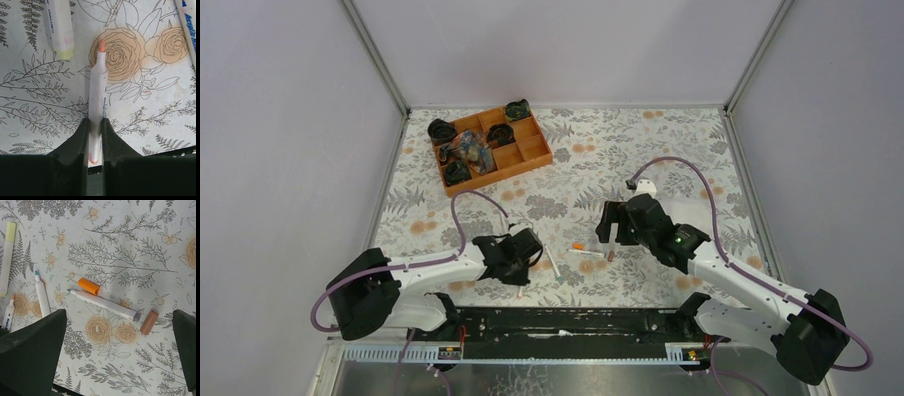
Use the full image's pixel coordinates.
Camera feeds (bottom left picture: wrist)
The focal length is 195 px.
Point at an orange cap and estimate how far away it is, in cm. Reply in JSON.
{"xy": [88, 286], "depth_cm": 26.7}
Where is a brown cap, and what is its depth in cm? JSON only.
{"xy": [149, 322], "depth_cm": 24.4}
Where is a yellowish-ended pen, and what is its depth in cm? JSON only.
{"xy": [6, 259], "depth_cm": 31.8}
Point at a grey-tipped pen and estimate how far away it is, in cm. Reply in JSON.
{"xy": [105, 305], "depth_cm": 25.9}
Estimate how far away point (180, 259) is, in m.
0.233
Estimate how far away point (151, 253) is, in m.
0.244
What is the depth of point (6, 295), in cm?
33.1
